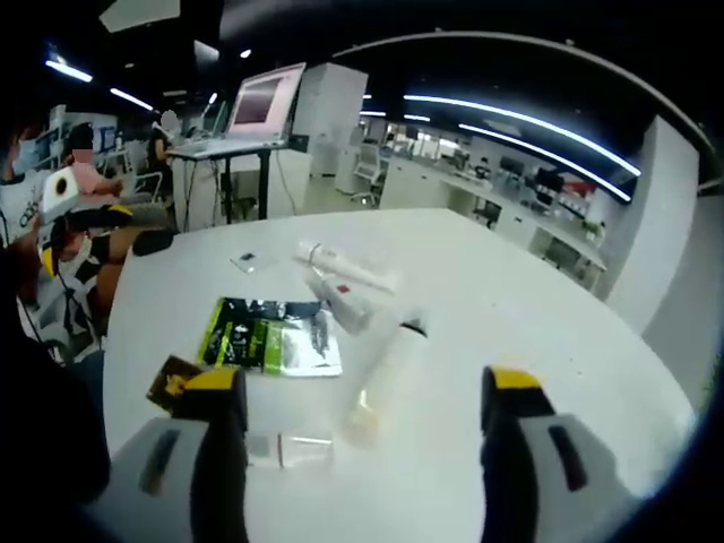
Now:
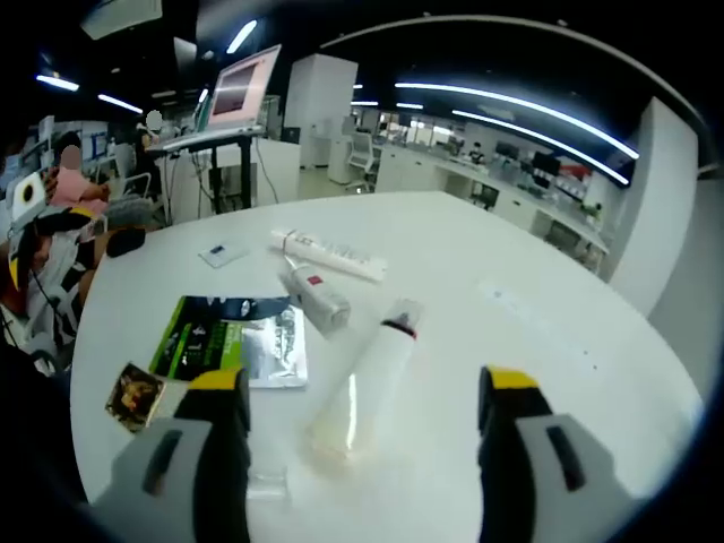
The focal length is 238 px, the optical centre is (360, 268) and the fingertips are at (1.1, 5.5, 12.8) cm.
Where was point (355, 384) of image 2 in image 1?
[380, 375]
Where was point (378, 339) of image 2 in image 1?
[396, 339]
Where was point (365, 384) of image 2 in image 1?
[387, 375]
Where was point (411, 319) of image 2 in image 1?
[422, 323]
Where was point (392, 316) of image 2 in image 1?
[407, 320]
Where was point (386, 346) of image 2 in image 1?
[403, 345]
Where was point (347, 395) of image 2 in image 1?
[374, 384]
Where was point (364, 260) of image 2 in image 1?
[382, 273]
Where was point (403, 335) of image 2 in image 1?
[417, 335]
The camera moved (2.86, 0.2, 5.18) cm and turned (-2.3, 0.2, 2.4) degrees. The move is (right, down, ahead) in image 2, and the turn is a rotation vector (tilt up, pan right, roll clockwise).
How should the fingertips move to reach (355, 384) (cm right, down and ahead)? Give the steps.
Match in image 1: (380, 375)
Lens distortion: too large to triangulate
Depth by eye ≈ 16.1 cm
Right of the camera ≈ -0.3 cm
Down from the camera ≈ 8.6 cm
From the fingertips = (right, down, depth) - fingertips = (-0.3, 8.6, 16.1) - (1.1, 5.5, 12.8) = (-1.4, 3.1, 3.3) cm
Is that point where the fingertips would close? no
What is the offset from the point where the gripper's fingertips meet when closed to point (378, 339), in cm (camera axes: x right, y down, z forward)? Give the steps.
Match in image 1: (396, 339)
Lens distortion: too large to triangulate
Depth by eye ≈ 19.4 cm
Right of the camera ≈ 1.5 cm
Down from the camera ≈ 6.1 cm
From the fingertips = (right, down, depth) - fingertips = (1.5, 6.1, 19.4) - (1.1, 5.5, 12.8) = (0.4, 0.6, 6.6) cm
Is that point where the fingertips would close? no
